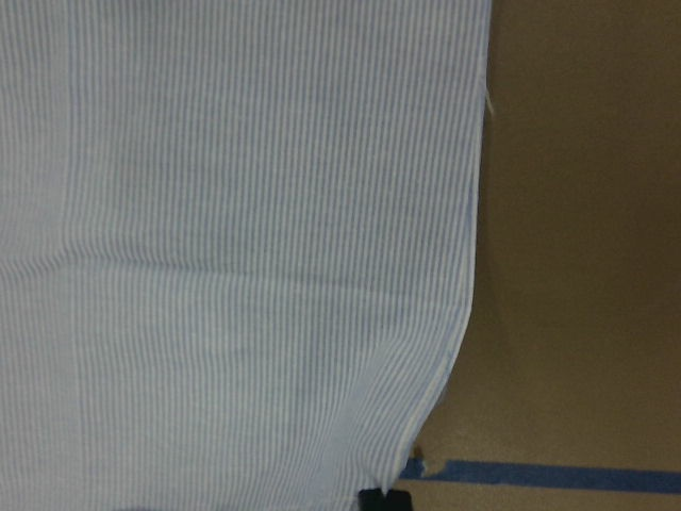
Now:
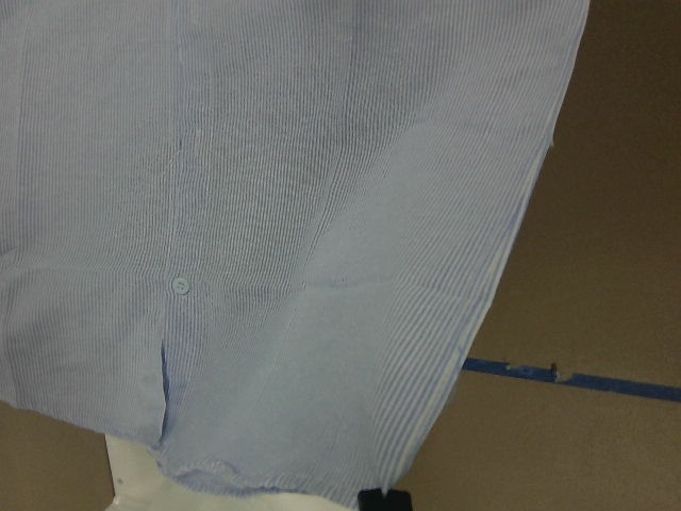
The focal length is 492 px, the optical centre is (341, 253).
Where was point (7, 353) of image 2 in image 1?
out of view
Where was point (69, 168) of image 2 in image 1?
out of view
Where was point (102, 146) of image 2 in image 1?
out of view
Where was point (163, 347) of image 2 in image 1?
out of view
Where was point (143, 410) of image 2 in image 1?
out of view
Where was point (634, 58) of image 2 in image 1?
out of view
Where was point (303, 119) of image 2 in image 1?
out of view
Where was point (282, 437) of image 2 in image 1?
out of view
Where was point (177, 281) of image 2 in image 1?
out of view
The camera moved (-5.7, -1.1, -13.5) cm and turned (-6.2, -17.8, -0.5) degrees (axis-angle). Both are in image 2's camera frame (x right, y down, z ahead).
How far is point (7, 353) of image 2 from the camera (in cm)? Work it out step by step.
In image 1: out of view, so can't triangulate
Estimated depth ~ 36.5 cm
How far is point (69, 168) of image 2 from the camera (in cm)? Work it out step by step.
In image 1: out of view, so can't triangulate
Estimated depth ~ 37.0 cm
